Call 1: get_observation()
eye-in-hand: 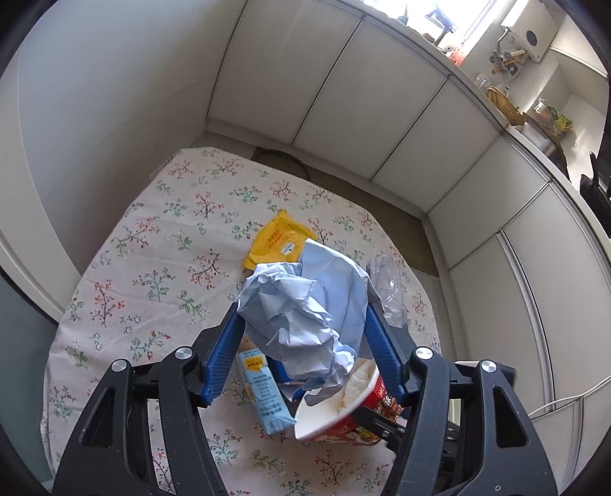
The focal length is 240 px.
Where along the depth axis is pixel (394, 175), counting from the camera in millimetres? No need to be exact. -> About 1012 millimeters
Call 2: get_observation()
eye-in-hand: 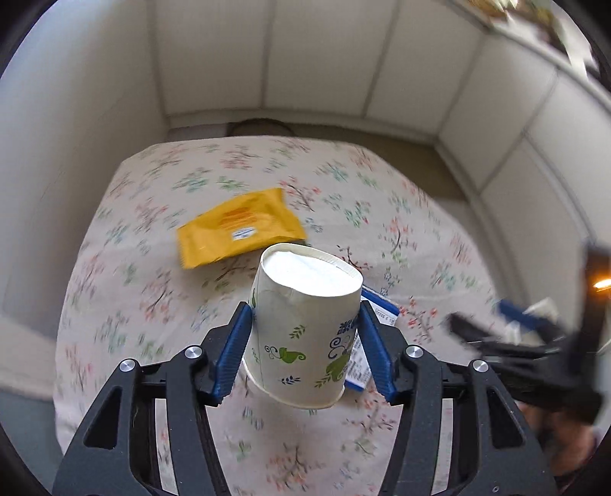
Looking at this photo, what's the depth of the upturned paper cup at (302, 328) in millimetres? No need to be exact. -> About 93 millimeters
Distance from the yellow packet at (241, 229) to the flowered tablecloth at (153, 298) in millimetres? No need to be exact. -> About 120 millimeters
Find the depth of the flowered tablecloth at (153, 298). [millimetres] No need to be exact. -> About 203 millimeters
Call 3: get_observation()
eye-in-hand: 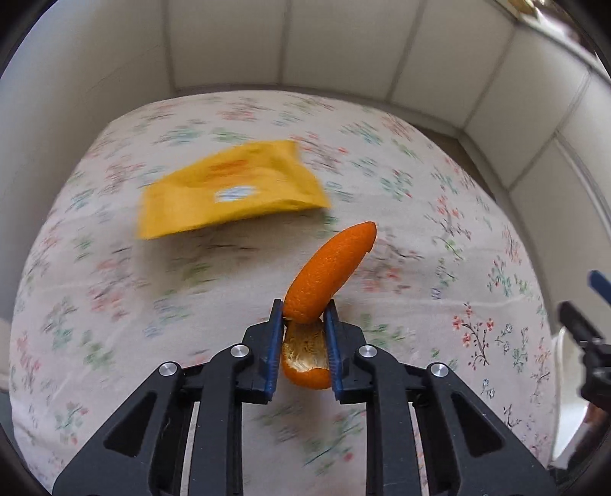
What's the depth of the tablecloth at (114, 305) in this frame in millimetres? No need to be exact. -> About 118 millimeters
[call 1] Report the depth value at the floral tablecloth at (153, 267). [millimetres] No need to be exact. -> About 260 millimeters
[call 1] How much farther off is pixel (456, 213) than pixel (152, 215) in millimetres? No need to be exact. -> About 663 millimeters
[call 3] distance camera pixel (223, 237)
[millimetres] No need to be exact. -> About 153 millimeters
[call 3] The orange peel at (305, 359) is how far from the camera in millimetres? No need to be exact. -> About 101 millimeters
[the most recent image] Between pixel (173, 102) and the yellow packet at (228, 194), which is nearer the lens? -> The yellow packet at (228, 194)
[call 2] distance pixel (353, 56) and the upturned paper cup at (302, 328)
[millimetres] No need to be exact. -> About 874 millimeters
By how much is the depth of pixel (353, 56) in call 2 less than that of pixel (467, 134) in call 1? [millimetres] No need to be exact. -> 180 millimeters
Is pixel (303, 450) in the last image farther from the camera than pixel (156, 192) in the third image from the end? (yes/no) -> No
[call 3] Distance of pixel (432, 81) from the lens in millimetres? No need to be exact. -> About 610 millimeters
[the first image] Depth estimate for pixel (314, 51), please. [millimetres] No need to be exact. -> About 612 millimeters
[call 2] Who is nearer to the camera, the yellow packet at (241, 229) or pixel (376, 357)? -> Pixel (376, 357)
